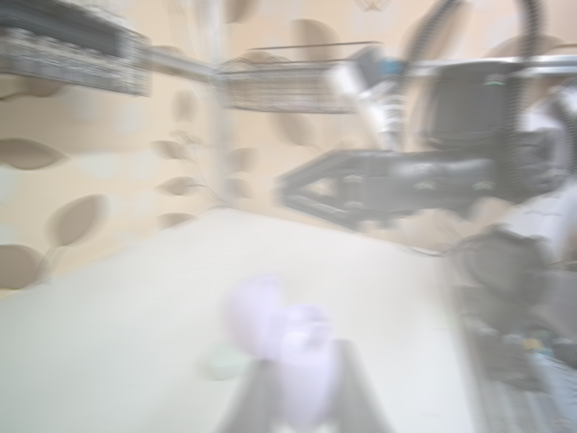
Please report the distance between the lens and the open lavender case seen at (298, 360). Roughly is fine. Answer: 7 cm
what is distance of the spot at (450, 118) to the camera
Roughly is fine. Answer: 21 cm
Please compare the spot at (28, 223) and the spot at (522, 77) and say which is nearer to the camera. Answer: the spot at (522, 77)
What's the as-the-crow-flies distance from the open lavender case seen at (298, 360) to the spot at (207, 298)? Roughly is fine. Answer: 41 cm
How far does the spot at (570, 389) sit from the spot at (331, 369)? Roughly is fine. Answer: 43 cm
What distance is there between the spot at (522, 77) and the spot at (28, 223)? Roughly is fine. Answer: 73 cm
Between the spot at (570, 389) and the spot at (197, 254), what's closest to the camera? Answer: the spot at (570, 389)
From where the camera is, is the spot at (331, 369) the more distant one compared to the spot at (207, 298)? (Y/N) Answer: N
